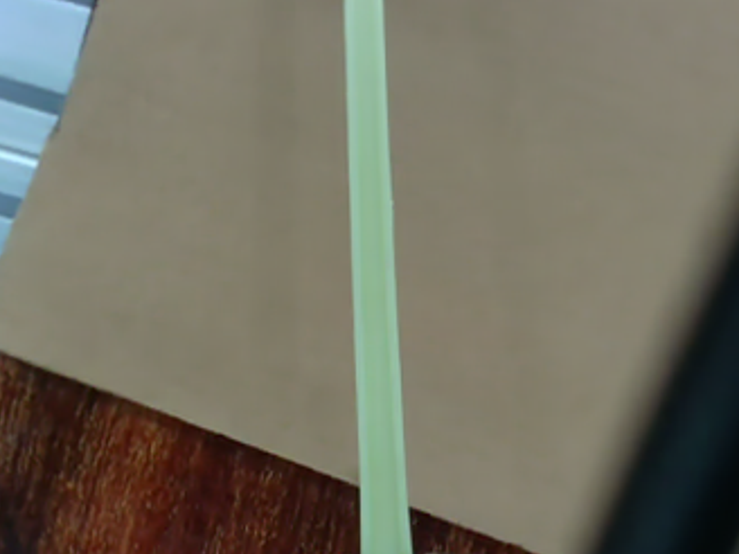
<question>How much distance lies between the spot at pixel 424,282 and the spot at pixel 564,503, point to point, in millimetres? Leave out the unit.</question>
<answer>97</answer>
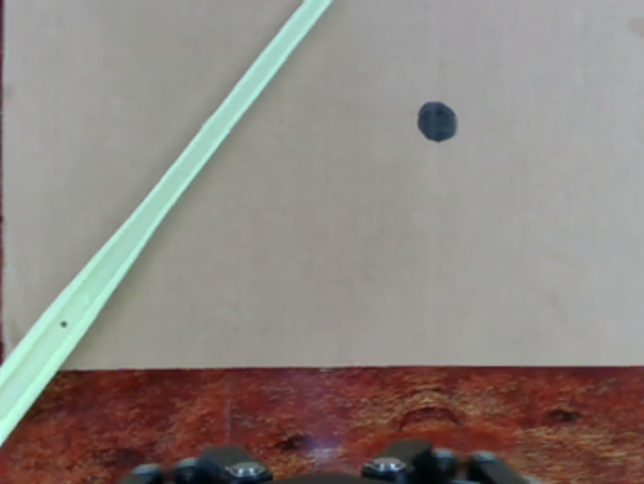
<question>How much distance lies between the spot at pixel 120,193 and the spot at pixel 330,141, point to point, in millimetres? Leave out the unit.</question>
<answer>116</answer>
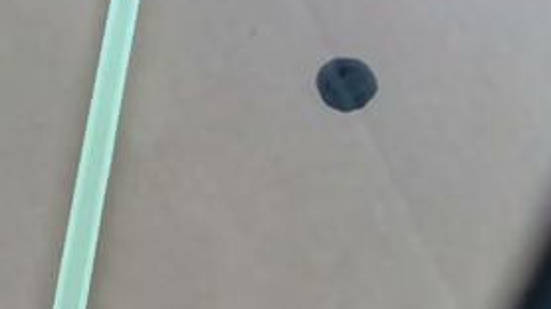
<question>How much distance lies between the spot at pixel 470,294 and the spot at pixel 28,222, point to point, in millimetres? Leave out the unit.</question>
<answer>176</answer>
